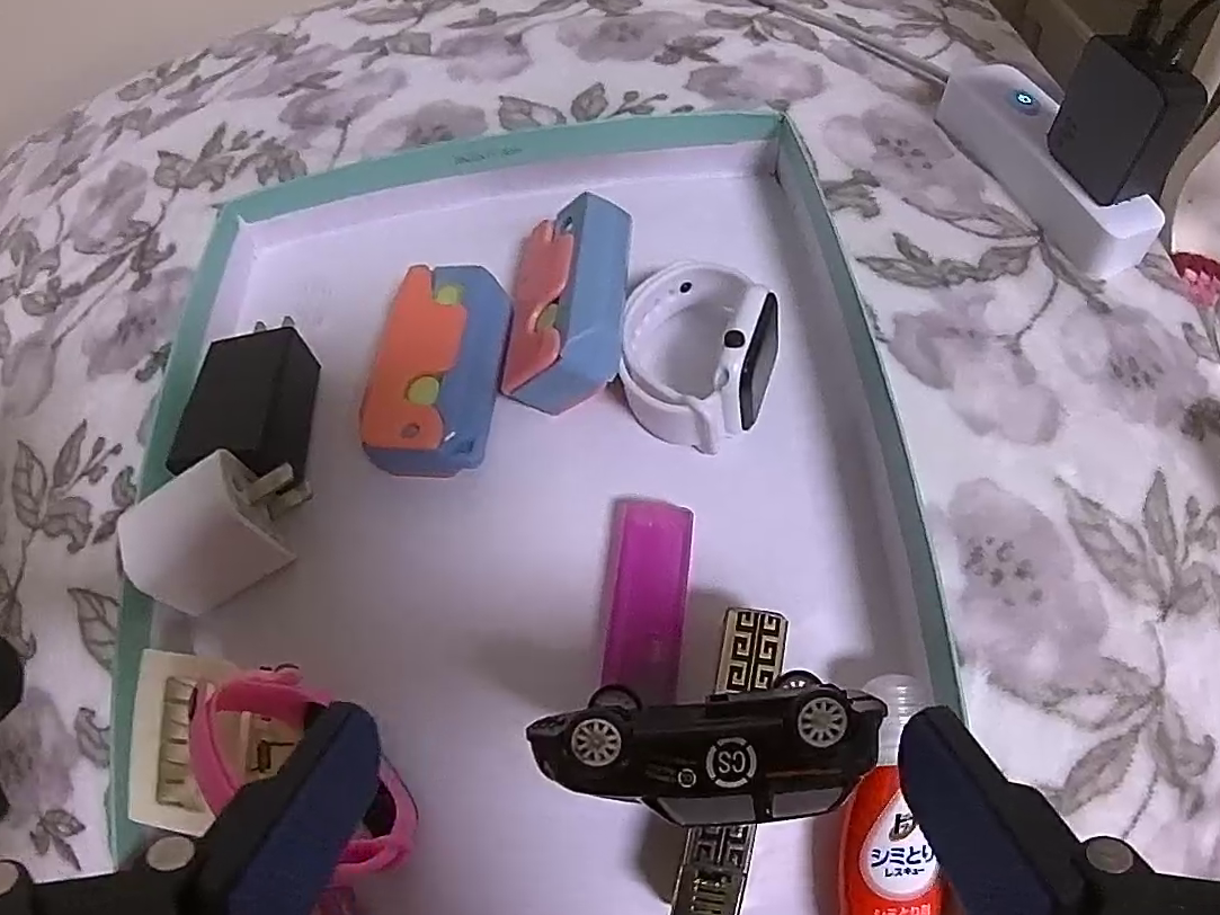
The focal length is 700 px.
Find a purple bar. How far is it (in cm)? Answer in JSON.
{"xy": [649, 592], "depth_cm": 18.4}
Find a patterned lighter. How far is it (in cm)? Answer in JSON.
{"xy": [718, 855], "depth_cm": 14.6}
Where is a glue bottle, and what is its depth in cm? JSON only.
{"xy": [892, 891], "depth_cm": 14.1}
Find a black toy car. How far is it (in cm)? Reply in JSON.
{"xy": [780, 754], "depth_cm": 12.6}
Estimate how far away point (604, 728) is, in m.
0.131
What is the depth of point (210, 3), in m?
0.338
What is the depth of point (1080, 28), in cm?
32.0
